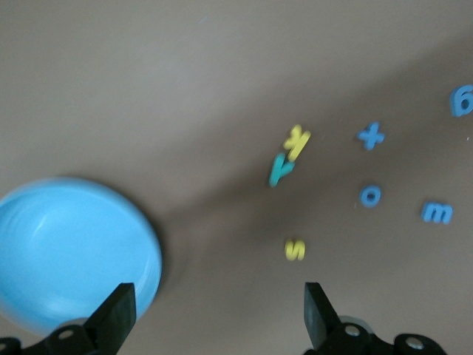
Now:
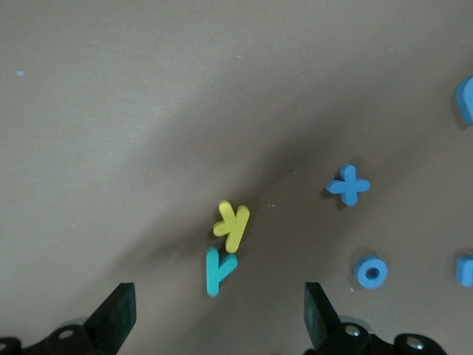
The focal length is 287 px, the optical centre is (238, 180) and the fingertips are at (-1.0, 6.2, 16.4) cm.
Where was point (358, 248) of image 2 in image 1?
[367, 178]
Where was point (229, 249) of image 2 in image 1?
[290, 158]
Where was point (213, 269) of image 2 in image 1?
[278, 167]
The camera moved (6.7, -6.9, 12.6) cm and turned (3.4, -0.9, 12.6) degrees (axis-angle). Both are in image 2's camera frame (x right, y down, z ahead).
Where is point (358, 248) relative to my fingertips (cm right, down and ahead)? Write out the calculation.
Match in image 1: (367, 178)
Lens distortion: small
Corrected for the turn = (367, 178) rotated by (-3.4, 0.9, -12.6) degrees = (371, 166)
Parallax in y = 166 - 248 = -82 px
Pixels from centre = 166 - 180 = -14 px
Depth = (focal length × move down - pixels from centre × move ahead) / parallax = (287 × (-6.9) - (-14) × 12.6) / (-82) = (-1980.3 - (-176.4)) / (-82) = -1803.9 / (-82) = 22.0 cm
Right of the camera = (x - centre x) × depth / focal length = (358 - 238) × 22.0 / 287 = 9.2 cm
Down from the camera = (y - centre y) × depth / focal length = (248 - 180) × 22.0 / 287 = 5.2 cm
From the fingertips = (right, down, depth) - fingertips = (9.2, 5.2, 22.0) - (-1.0, 6.2, 16.4) = (10.2, -1.0, 5.6) cm
Between the fingers? no
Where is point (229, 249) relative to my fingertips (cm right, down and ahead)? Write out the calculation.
Match in image 1: (290, 158)
Lens distortion: small
Corrected for the turn = (290, 158) rotated by (-3.4, 0.9, -12.6) degrees = (290, 164)
Parallax in y = 164 - 249 = -85 px
Pixels from centre = 164 - 180 = -16 px
Depth = (focal length × move down - pixels from centre × move ahead) / parallax = (287 × (-6.9) - (-16) × 12.6) / (-85) = (-1980.3 - (-201.6)) / (-85) = -1778.7 / (-85) = 20.9 cm
Right of the camera = (x - centre x) × depth / focal length = (229 - 238) × 20.9 / 287 = -0.7 cm
Down from the camera = (y - centre y) × depth / focal length = (249 - 180) × 20.9 / 287 = 5.0 cm
From the fingertips = (right, down, depth) - fingertips = (-0.7, 5.0, 20.9) - (-1.0, 6.2, 16.4) = (0.3, -1.2, 4.5) cm
Between the fingers? no
